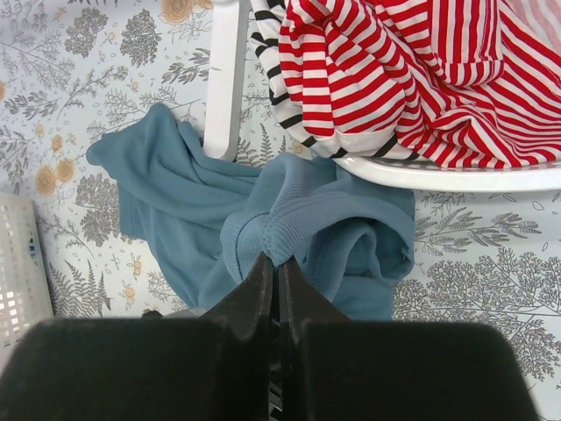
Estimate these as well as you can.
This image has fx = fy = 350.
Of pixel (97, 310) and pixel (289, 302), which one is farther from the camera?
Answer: pixel (97, 310)
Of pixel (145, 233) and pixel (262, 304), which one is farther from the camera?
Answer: pixel (145, 233)
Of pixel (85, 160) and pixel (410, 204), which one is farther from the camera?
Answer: pixel (85, 160)
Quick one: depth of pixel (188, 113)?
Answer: around 0.373 m
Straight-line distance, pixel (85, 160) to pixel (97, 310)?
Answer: around 0.189 m
